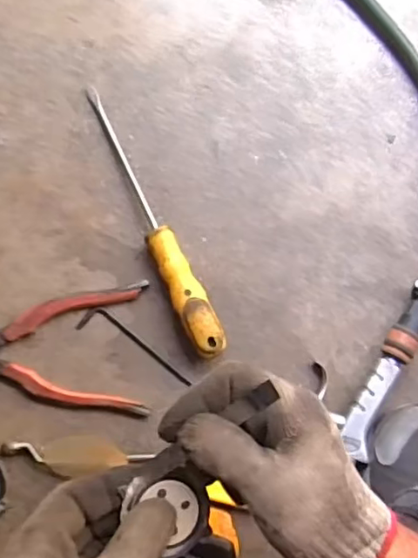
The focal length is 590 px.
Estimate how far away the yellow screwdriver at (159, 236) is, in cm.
48.5
